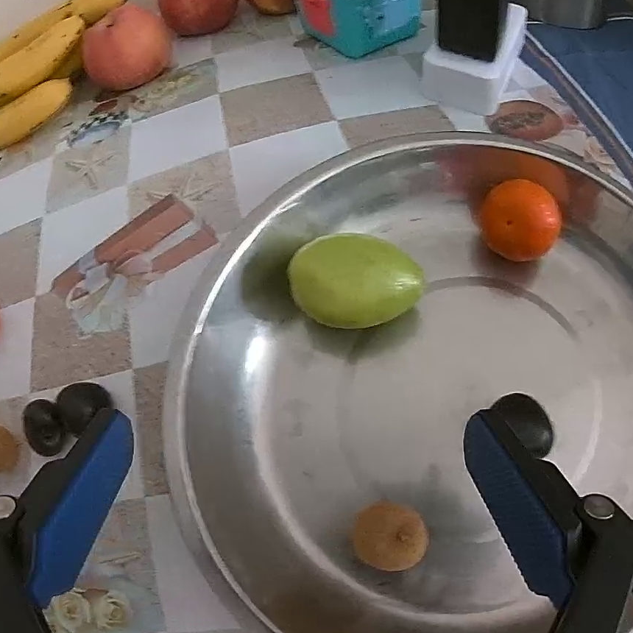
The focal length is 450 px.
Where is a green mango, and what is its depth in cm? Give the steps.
Location: (348, 281)
Opposite edges: (289, 281), (424, 281)
Size in the image = 424 − 289 = 135 px
Physical size ≈ 5.3 cm
Depth = focal length × physical size ÷ size in the image = 450 × 5.3 ÷ 135 = 17.7 cm
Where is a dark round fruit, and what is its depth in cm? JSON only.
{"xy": [78, 401], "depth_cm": 18.0}
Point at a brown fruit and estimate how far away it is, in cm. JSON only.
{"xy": [389, 537], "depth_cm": 13.3}
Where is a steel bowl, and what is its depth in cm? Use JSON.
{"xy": [291, 421], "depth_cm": 18.0}
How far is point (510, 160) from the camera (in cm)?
19.0
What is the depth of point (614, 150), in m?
0.21
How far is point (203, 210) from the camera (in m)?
0.24
